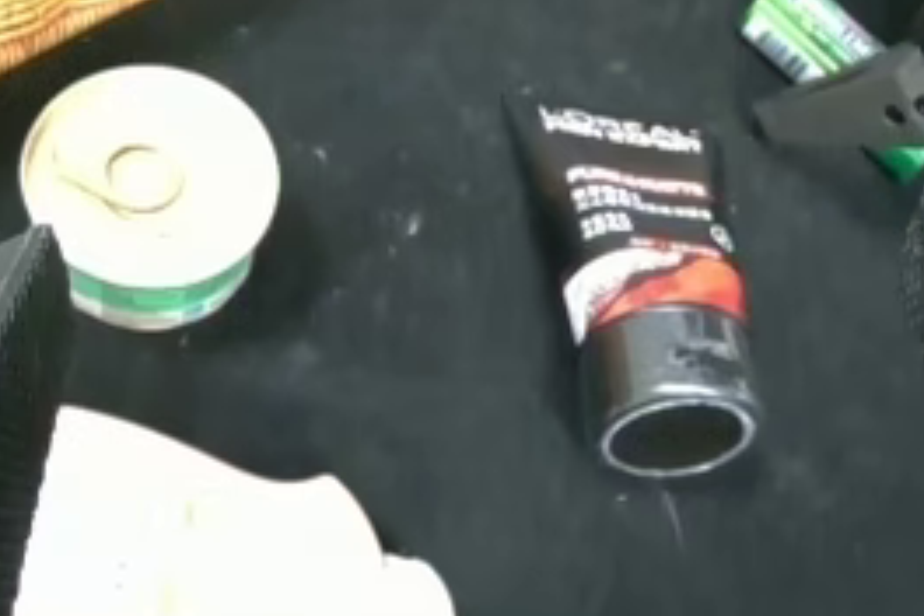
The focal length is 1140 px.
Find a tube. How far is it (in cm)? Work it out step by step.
Location: (621, 173)
Endpoints: (566, 298), (729, 257)
Apparent span = √((729 - 566)² + (298 - 257)²) = 168 px
Actual span ≈ 4.8 cm
Depth = focal length × actual span / apparent span = 1140 × 4.8 / 168 = 32.6 cm
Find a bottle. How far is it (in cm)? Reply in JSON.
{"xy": [211, 568], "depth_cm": 26.2}
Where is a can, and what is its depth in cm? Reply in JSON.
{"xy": [148, 155], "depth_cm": 29.6}
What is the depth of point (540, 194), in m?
0.35
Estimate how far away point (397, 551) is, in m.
0.30
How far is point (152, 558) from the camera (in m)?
0.26
